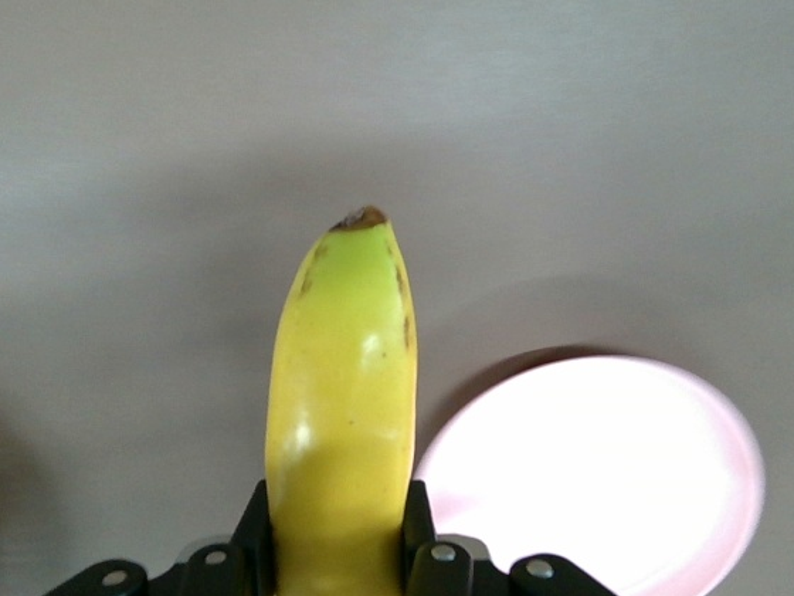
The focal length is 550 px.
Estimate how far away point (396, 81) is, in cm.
26.8
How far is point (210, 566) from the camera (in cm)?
11.3
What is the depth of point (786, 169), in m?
0.275
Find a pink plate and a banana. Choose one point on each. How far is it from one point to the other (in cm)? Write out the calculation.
Pink plate: at (616, 477), depth ~ 32.5 cm
Banana: at (345, 407), depth ~ 12.5 cm
Offset across the image ~ 16.8 cm
Depth offset = 32.5 - 12.5 = 20.0 cm
Total distance = sqrt(offset across the image**2 + depth offset**2) = sqrt(16.8**2 + 20.0**2) = 26.1 cm
